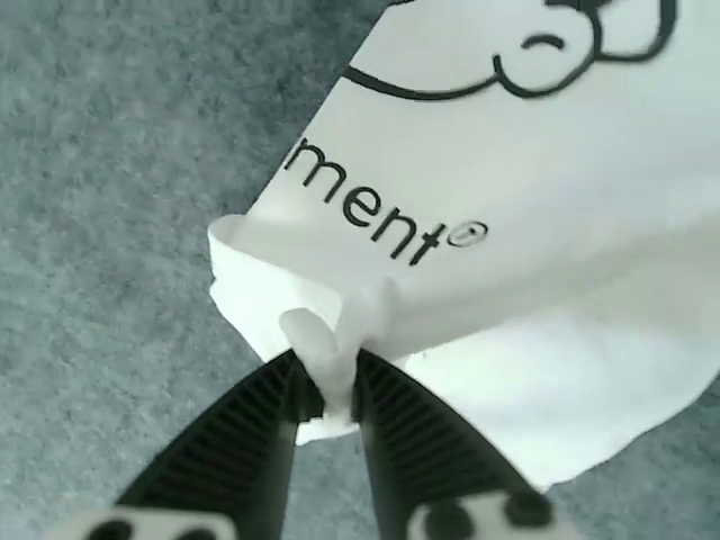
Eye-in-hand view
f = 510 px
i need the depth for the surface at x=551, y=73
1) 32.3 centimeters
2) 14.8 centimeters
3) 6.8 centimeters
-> 2
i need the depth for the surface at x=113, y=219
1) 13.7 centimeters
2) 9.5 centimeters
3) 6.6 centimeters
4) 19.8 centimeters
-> 4
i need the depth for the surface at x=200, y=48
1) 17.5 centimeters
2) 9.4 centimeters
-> 1
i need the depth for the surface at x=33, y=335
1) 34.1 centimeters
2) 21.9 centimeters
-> 2
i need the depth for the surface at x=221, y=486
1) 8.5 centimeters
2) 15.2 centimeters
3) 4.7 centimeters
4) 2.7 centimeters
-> 1
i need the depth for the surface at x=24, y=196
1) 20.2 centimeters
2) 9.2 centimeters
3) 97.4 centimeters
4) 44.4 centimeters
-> 1
